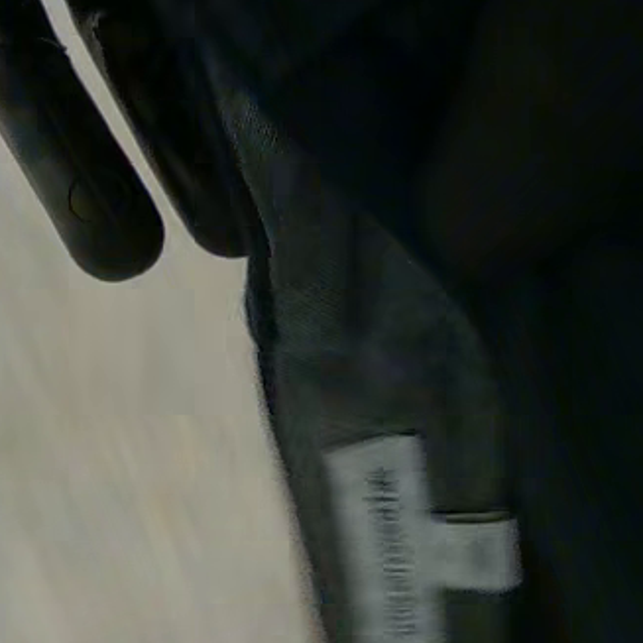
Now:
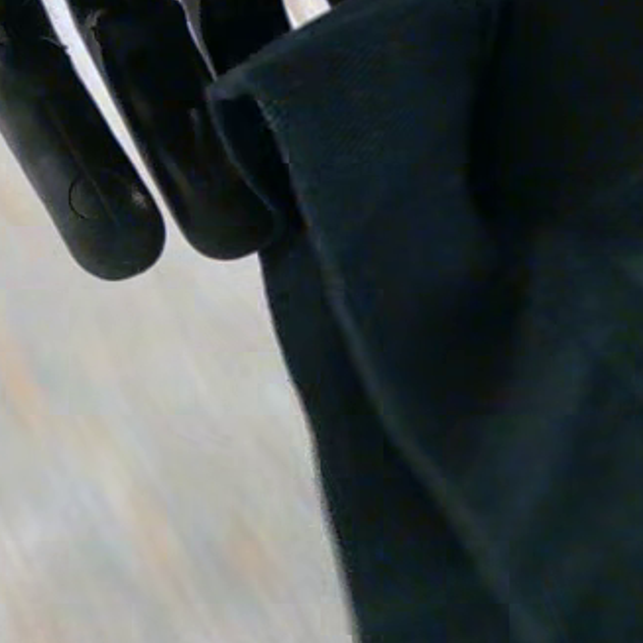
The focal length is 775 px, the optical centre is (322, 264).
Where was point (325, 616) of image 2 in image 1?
[185, 264]
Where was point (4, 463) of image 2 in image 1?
out of view
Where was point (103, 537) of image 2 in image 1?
out of view
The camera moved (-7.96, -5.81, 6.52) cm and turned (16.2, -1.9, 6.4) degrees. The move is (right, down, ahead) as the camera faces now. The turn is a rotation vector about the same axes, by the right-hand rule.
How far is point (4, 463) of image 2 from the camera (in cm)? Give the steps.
In image 1: out of view, so can't triangulate
Depth by eye ≈ 55.2 cm
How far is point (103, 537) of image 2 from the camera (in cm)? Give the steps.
In image 1: out of view, so can't triangulate
Depth by eye ≈ 53.7 cm
